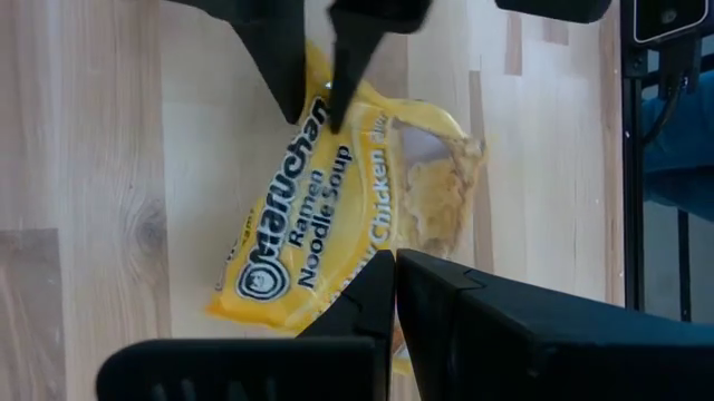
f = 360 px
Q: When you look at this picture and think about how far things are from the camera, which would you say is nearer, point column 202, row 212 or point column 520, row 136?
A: Point column 202, row 212
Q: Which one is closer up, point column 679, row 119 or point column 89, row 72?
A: Point column 89, row 72
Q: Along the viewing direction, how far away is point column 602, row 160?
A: 0.268 m
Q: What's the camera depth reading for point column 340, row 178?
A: 0.168 m
